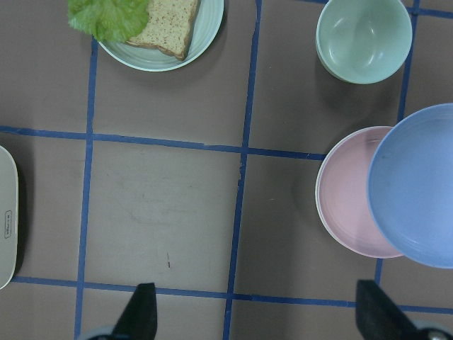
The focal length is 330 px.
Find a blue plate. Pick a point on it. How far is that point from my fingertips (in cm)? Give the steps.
Where the fingertips would meet: pixel (253, 289), depth ≈ 16.0 cm
Blue plate: pixel (411, 166), depth ≈ 44.8 cm
Ahead = object depth - fingertip depth = 44.8 - 16.0 = 28.8 cm
Right of the fingertips ≈ 23.8 cm
Down from the fingertips ≈ -6.4 cm
Total distance = √(ahead² + right² + down²) = √(28.8² + 23.8² + (-6.4)²) = 37.9 cm
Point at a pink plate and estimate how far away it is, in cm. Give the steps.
Location: (342, 203)
Edges: (351, 134), (360, 253)
Size in pixels = √((360 - 351)² + (253 - 134)²) = 119 px
Actual size ≈ 18.4 cm
Depth = focal length · actual size / size in pixels = 330 · 18.4 / 119 = 51.0 cm
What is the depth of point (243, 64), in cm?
50.5
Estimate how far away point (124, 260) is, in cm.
52.5
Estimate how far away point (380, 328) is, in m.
0.122
